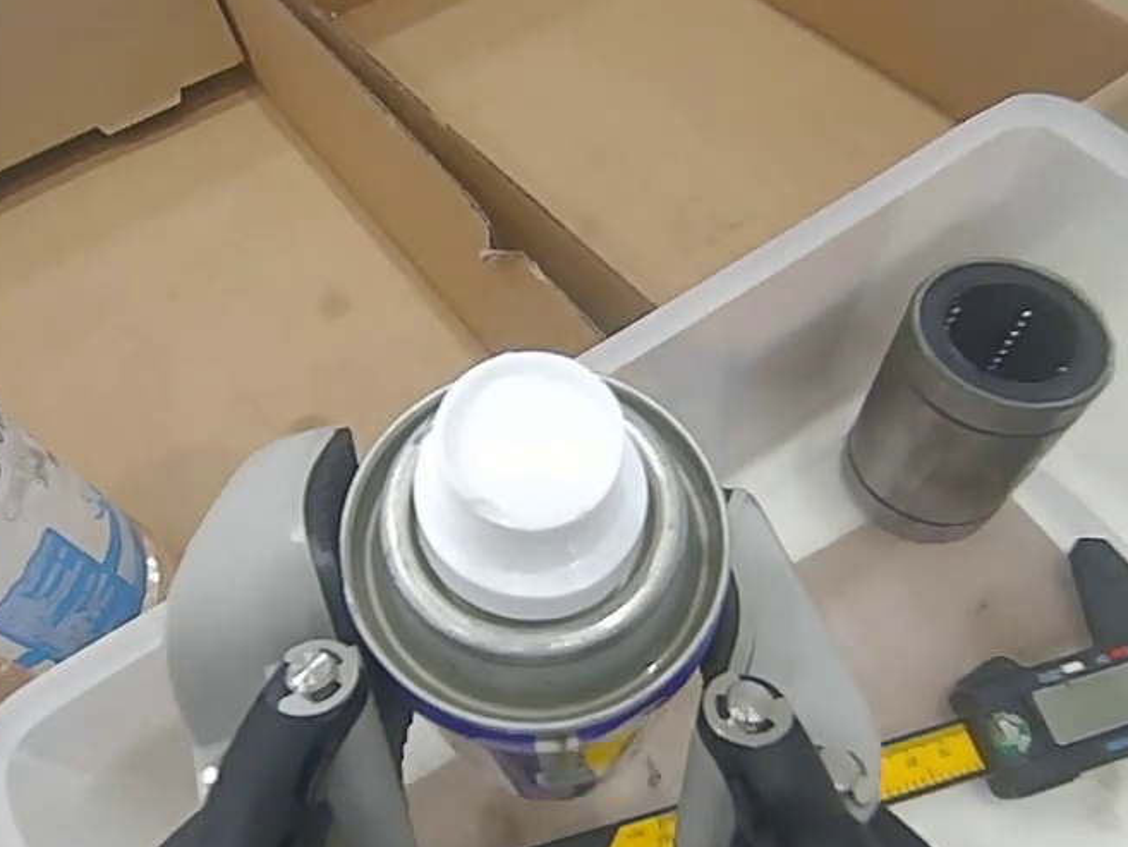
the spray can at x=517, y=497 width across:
0.050 metres
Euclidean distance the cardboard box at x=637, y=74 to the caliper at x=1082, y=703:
0.310 metres
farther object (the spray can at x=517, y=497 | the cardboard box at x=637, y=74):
the cardboard box
